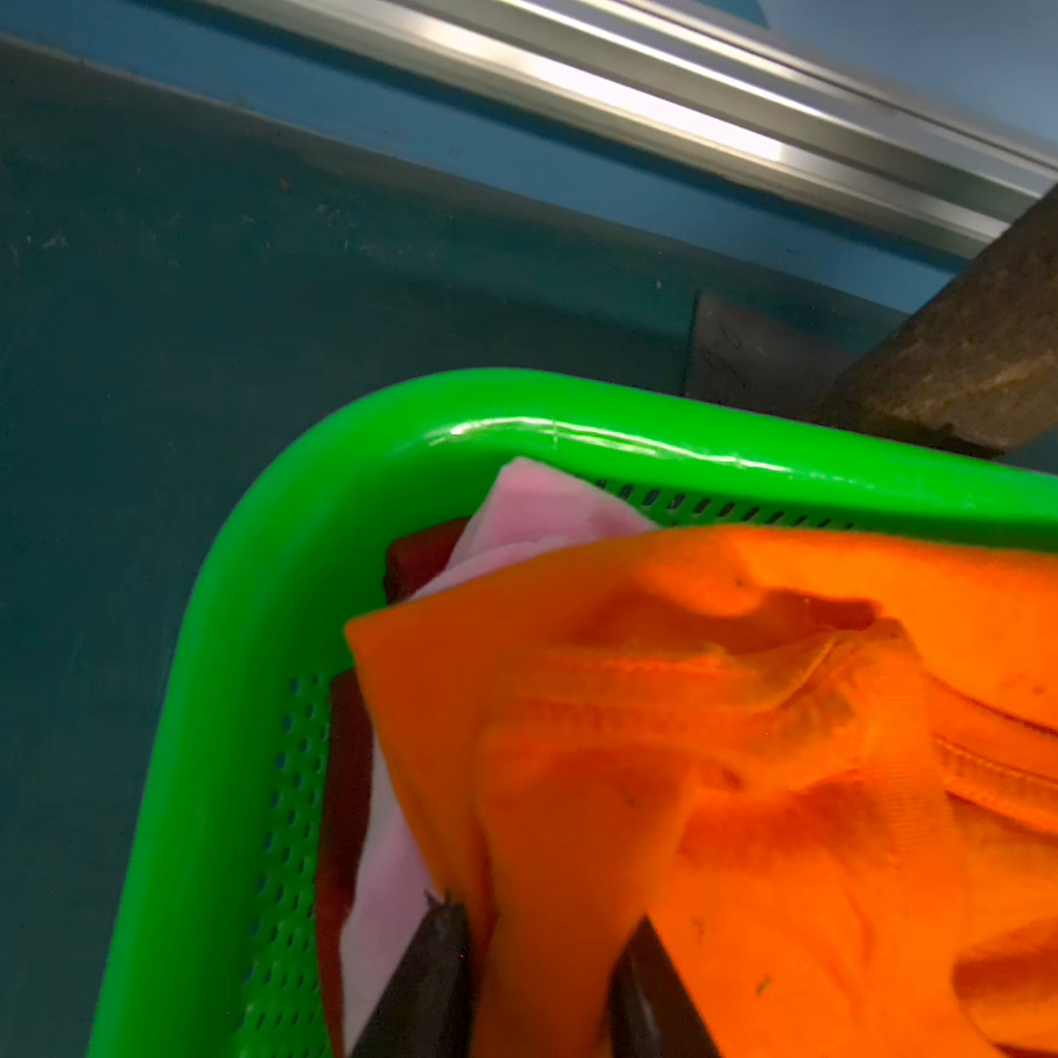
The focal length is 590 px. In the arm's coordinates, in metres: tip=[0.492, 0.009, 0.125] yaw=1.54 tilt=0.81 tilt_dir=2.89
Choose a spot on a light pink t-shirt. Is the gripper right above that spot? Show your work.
Light pink t-shirt: pixel (547, 511)
Spot straight below the gripper: (542, 883)
Offset right in the picture: about 0.005 m
Offset up in the picture: about 0.066 m
Picture right, in the arm's axes = (cos(yaw), sin(yaw)) = (cos(1.54), sin(1.54)) = (0.031, 1.000)
Picture up, in the arm's axes = (-sin(yaw), cos(yaw)) = (-1.000, 0.031)
Move = offset right * picture right + offset up * picture up = 0.005 * (0.031, 1.000) + 0.066 * (-1.000, 0.031) = (-0.066, 0.007) m
Goal = tip + move = (0.492, 0.009) + (-0.066, 0.007) = (0.426, 0.016) m
Distance to move = sqrt((-0.066)^2 + 0.007^2) = 0.066 m
Lined up (within 0.02 m)? 0.066 >= 0.02, so no
